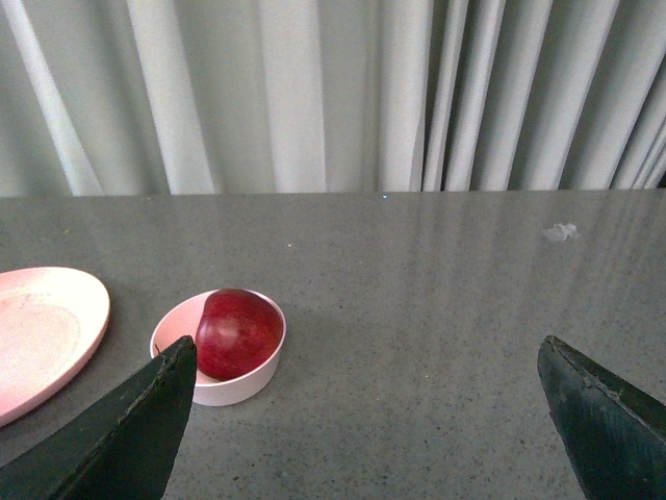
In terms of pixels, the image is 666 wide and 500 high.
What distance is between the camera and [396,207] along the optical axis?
2.287 ft

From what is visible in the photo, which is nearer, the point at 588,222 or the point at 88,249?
the point at 88,249

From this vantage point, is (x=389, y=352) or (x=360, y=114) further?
(x=360, y=114)

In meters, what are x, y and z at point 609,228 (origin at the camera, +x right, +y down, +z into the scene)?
(0.423, -0.040, 0.630)

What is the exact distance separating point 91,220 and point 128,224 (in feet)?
0.228

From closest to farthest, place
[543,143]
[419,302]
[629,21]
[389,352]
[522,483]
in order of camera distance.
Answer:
1. [522,483]
2. [389,352]
3. [419,302]
4. [629,21]
5. [543,143]

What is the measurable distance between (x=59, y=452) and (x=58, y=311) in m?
0.484

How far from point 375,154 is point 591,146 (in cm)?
36.2

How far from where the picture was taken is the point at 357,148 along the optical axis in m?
0.711

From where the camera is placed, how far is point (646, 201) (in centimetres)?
70.9

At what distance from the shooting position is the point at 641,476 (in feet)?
0.233

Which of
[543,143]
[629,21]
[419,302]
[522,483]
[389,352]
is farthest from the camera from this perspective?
[543,143]

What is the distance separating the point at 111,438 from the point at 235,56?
26.23 inches

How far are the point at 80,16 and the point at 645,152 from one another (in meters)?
0.893

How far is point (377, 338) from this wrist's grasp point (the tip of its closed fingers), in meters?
0.340

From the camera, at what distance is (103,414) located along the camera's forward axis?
72 millimetres

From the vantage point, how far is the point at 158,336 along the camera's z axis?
0.386 meters

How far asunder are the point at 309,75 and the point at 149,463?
615 mm

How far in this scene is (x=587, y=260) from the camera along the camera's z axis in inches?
21.83

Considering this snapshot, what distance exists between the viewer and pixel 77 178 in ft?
2.370

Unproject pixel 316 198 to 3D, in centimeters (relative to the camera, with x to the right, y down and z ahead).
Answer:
(-2.9, -9.9, 72.8)

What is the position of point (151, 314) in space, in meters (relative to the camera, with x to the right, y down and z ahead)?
(-0.206, 0.067, 0.466)

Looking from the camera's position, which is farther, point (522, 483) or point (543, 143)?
point (543, 143)

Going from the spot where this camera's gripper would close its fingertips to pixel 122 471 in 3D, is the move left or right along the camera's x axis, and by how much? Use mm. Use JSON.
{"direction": "left", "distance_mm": 44}

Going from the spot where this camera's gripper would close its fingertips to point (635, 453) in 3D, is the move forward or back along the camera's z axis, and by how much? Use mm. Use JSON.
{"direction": "back", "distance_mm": 28}

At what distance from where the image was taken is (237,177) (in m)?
0.754

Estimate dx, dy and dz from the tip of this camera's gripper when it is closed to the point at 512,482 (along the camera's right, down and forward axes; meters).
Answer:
(0.125, 0.147, 0.205)
